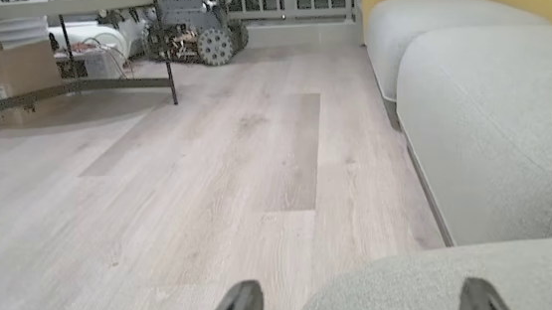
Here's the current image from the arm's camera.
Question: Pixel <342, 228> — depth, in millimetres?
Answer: Approximately 1150 mm.

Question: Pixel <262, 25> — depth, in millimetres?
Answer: Approximately 3925 mm.

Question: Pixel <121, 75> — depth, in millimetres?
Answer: Approximately 3025 mm.

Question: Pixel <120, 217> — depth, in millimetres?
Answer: Approximately 1342 mm.

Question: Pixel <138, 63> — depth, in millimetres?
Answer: Approximately 3396 mm.

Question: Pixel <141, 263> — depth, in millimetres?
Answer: Approximately 1113 mm.

